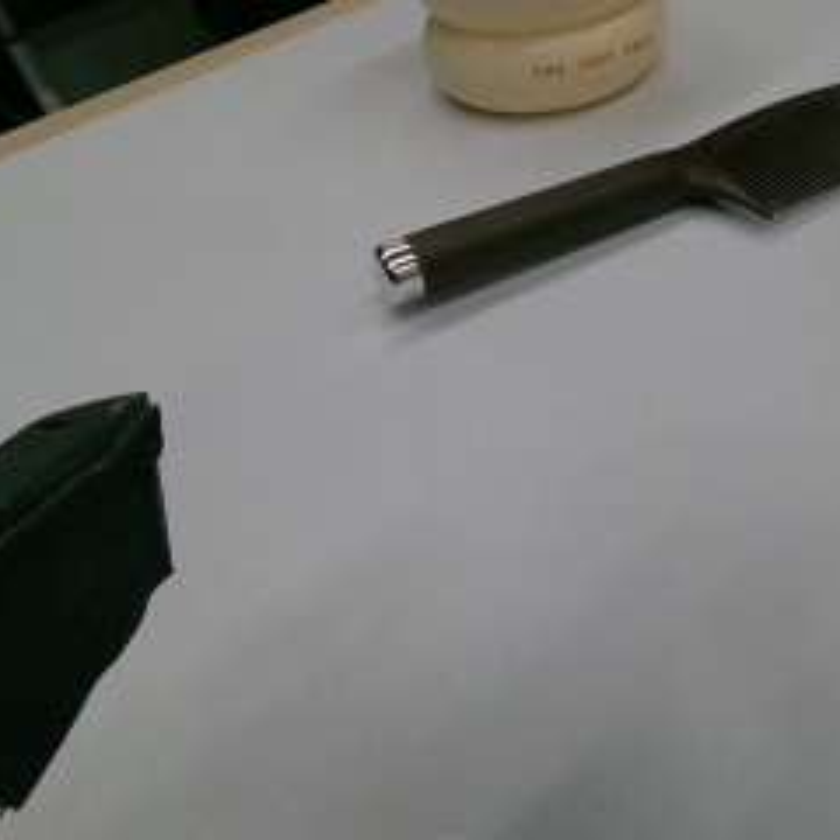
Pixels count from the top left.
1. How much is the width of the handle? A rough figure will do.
19 mm.
